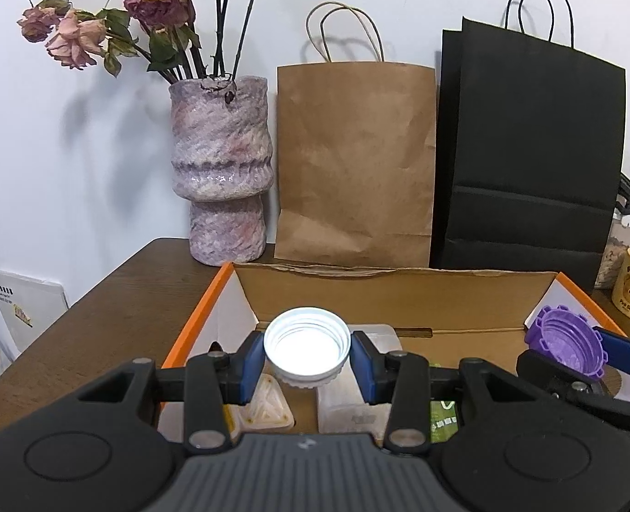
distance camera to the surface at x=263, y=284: 12 inches
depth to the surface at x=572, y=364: 6 inches
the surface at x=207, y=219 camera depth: 17 inches
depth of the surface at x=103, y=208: 22 inches
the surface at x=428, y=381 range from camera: 3 inches
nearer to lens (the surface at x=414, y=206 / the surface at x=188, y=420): the surface at x=188, y=420
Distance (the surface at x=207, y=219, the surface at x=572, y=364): 16 inches
